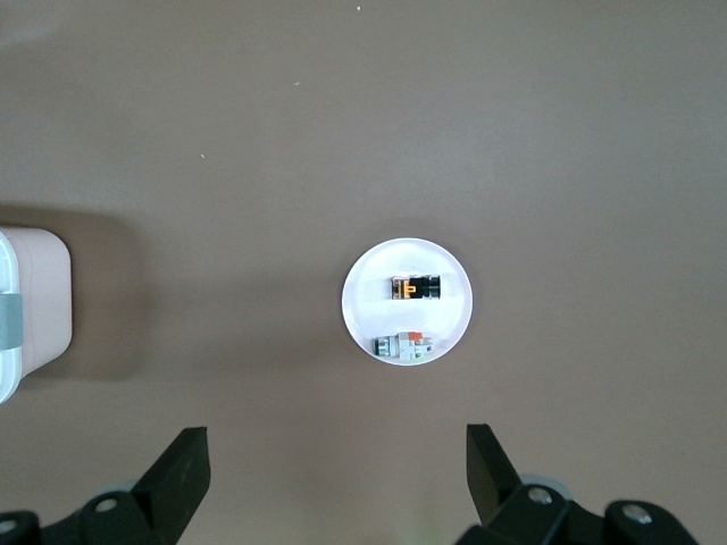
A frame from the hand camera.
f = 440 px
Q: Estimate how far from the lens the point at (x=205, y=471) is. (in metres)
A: 0.152 m
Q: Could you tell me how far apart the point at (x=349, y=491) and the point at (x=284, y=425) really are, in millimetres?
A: 147 mm
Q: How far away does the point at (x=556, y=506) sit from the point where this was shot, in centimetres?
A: 9.9 cm
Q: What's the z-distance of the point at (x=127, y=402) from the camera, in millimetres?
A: 676 mm
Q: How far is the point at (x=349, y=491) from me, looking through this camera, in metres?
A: 0.685 m
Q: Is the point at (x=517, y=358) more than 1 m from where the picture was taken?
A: No
